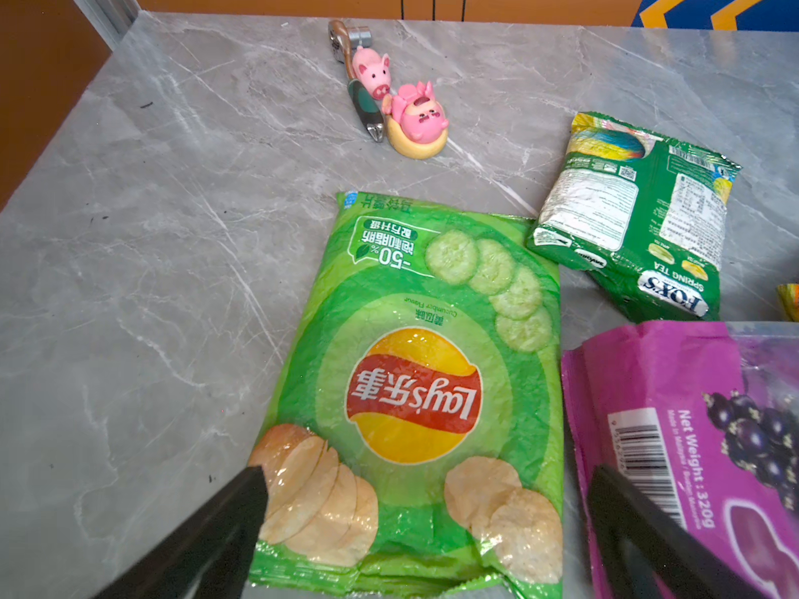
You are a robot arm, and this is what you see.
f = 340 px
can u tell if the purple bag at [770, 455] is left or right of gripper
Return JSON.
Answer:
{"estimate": "right"}
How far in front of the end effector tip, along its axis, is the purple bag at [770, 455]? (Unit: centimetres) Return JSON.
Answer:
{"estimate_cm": 3.7}
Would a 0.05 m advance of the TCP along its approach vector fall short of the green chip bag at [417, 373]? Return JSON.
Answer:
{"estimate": true}
